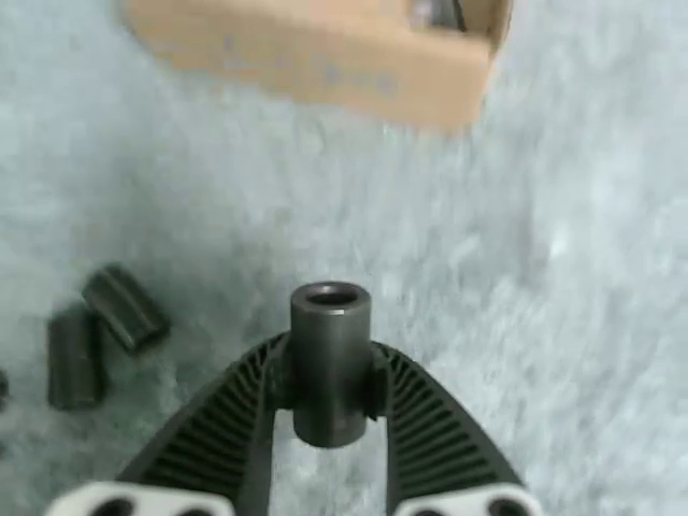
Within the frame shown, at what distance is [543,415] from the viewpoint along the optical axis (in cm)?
17.9

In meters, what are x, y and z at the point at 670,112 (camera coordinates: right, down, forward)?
(0.141, -0.066, 0.218)

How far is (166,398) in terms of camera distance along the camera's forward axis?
18.6 centimetres

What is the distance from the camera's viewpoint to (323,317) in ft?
0.349

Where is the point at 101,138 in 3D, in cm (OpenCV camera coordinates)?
(-11.7, -5.5, 22.4)

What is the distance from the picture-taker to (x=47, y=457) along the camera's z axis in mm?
182

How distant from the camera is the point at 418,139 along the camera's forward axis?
0.218 metres

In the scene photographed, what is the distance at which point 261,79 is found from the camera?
0.720 feet

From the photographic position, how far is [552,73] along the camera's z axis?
0.740 ft

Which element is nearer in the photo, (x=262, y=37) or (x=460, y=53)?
(x=460, y=53)

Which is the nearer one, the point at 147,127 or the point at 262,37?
the point at 262,37

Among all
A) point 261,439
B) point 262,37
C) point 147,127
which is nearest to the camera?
point 261,439

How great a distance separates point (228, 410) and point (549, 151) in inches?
7.03

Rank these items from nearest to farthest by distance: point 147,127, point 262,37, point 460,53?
point 460,53 < point 262,37 < point 147,127

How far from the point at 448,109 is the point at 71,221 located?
0.553 feet

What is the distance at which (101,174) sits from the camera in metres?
0.218

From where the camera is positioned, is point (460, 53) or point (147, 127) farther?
point (147, 127)

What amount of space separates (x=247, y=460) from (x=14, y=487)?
0.153 metres

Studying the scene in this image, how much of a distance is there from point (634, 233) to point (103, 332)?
0.219 metres

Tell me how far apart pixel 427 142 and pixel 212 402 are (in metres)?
0.157

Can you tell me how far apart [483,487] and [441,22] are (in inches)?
8.43

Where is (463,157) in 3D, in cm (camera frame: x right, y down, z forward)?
(4.7, -4.5, 21.4)

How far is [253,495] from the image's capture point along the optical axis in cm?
8.4
